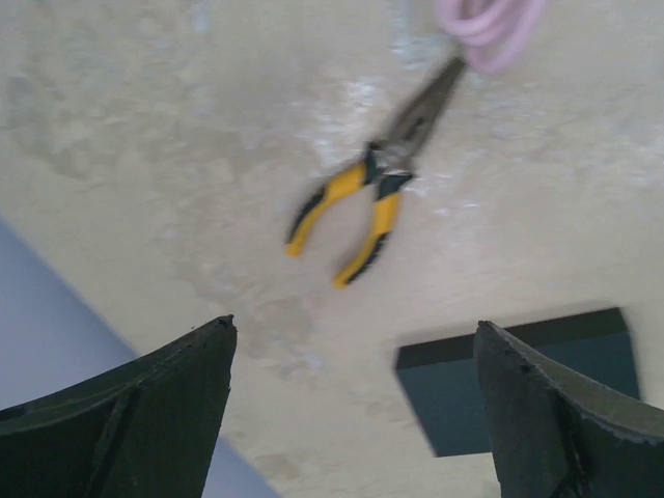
Tell me if the surface at 256,31 is nearer to the camera than 10cm.
(a) Yes
(b) No
b
camera to the surface at 212,376 distance pls
(a) 8.5cm
(b) 3.8cm
(c) 12.6cm
(d) 5.7cm
c
does the camera sit more than 7cm from the surface at 520,393
(a) Yes
(b) No
a
Distance from camera to the surface at 131,329: does it exceed 100cm?
(a) No
(b) Yes
a
